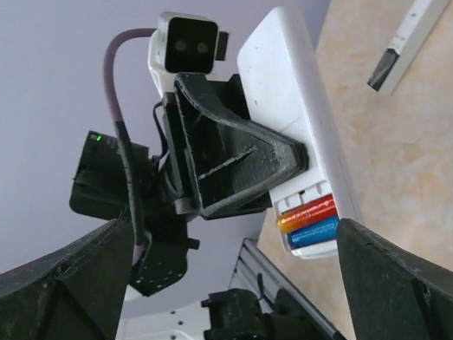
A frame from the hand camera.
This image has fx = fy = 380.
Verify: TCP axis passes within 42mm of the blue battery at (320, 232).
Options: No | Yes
No

